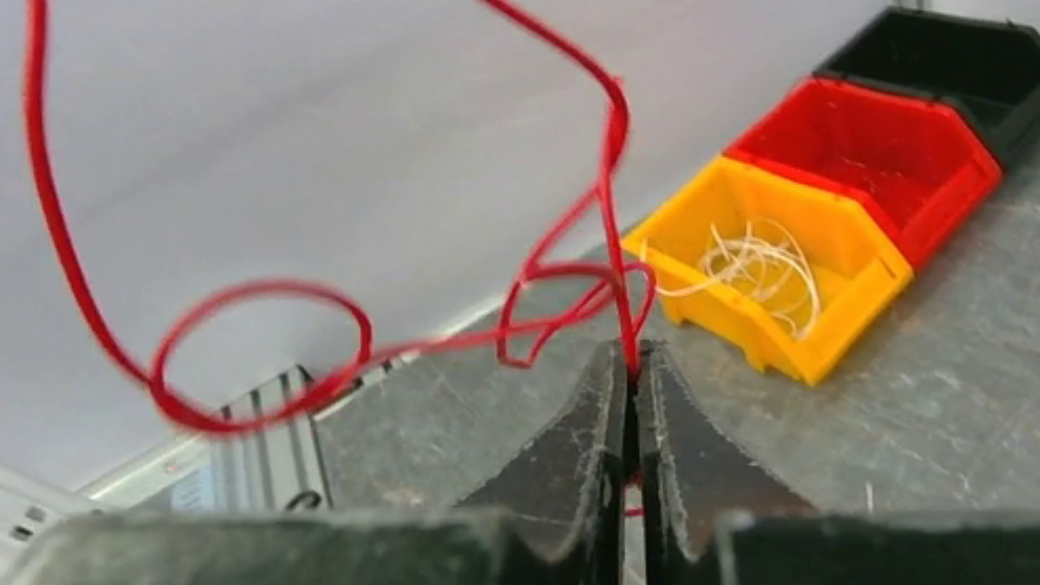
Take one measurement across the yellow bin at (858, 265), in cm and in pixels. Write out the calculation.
Real size ≈ 13.6 cm
Edge pixels: (706, 328), (827, 191)
Size in the image = √((827 - 706)² + (328 - 191)²) = 183 px
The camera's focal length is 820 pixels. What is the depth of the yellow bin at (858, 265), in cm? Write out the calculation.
Distance = focal length × real size / size in the image = 820 × 13.6 / 183 = 60.9 cm
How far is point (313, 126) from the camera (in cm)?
66.9
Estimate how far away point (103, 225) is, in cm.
63.6
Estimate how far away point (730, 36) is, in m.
0.803
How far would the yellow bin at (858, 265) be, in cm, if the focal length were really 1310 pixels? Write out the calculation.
Distance = focal length × real size / size in the image = 1310 × 13.6 / 183 = 97.4 cm
